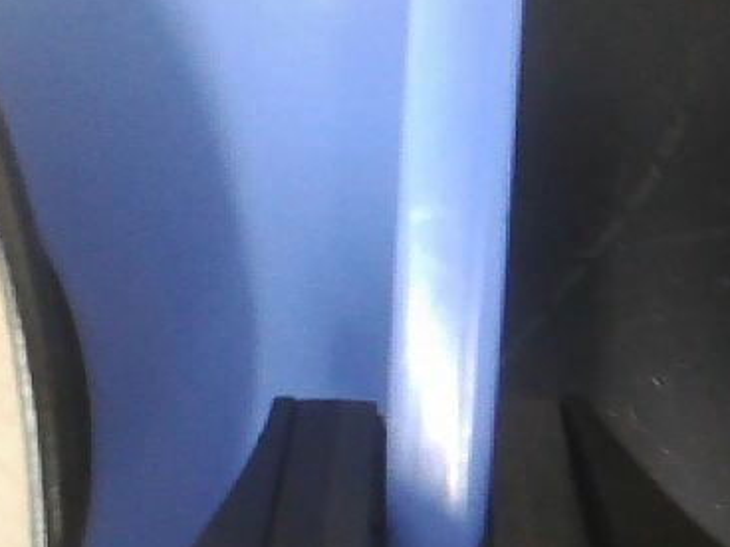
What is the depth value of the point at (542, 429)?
~9.6 centimeters.
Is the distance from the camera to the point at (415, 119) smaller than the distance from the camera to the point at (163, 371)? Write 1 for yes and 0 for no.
1
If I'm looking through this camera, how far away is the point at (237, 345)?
~18.0 centimeters.
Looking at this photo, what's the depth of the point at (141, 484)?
~18.4 centimeters.
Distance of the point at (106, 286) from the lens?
~19.2 centimeters.
